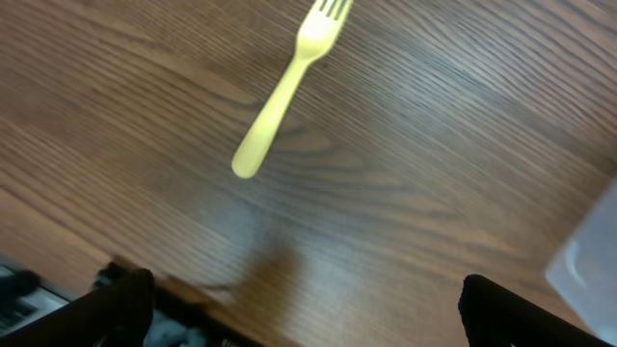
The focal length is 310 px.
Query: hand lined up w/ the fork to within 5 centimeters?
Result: no
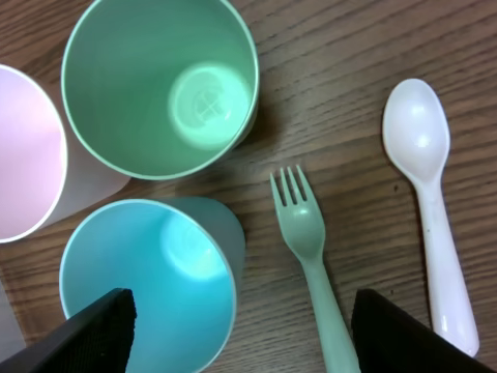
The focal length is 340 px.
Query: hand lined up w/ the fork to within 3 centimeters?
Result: no
